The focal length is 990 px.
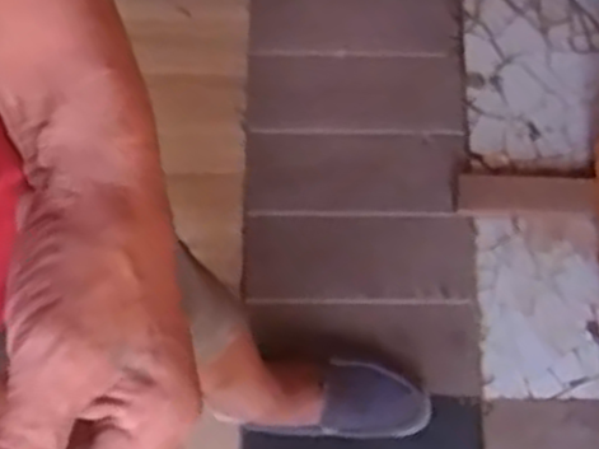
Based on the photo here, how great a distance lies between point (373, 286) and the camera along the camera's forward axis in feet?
4.336

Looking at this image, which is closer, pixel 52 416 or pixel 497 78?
pixel 52 416

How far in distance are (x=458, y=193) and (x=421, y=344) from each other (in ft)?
0.723

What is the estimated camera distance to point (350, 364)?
126.1cm

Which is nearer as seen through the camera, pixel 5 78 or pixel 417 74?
pixel 5 78

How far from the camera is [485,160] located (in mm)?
1394

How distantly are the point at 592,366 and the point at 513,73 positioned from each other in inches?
17.22

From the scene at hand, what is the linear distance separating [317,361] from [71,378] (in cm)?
97.2

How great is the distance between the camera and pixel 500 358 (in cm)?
128.6

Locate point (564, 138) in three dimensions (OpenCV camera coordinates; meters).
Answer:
(0.376, -0.123, 1.398)

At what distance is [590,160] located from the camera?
1.398 meters

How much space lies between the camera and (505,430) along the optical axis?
126.3 cm

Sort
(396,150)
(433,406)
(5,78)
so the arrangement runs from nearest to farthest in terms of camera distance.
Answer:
(5,78), (433,406), (396,150)

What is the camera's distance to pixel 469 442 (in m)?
1.254

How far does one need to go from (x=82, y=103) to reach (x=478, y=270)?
1060 mm

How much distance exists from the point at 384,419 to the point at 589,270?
35.4 centimetres

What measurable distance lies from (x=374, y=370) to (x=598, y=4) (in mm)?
672

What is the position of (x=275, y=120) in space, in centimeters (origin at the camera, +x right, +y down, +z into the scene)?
(-3.5, -15.0, 141.2)

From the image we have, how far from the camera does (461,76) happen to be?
143.3 centimetres

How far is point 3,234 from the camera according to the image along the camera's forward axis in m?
0.519

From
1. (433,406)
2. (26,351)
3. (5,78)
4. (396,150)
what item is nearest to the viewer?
(26,351)

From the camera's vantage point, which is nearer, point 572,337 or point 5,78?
point 5,78

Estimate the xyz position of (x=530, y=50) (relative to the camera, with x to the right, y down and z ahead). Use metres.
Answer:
(0.343, -0.258, 1.453)
